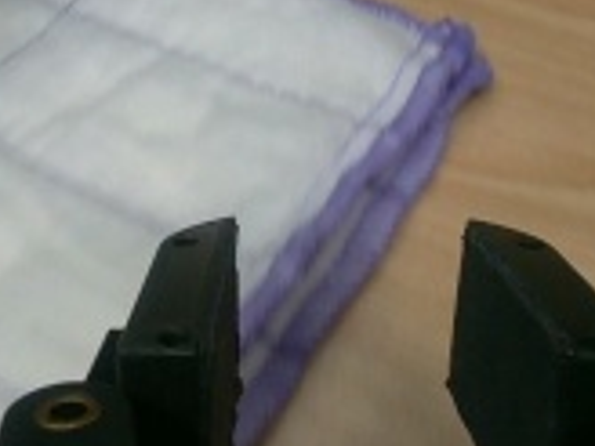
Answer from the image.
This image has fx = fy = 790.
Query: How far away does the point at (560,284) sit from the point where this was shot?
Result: ~7.8 cm.
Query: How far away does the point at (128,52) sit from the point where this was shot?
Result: ~18.7 cm.
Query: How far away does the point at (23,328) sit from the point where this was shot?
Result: ~14.6 cm.
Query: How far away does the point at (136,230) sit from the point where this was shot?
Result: ~15.9 cm.
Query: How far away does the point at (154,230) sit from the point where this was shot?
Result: ~15.9 cm.
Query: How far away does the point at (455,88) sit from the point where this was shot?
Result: ~18.8 cm.
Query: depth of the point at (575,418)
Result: ~6.9 cm.
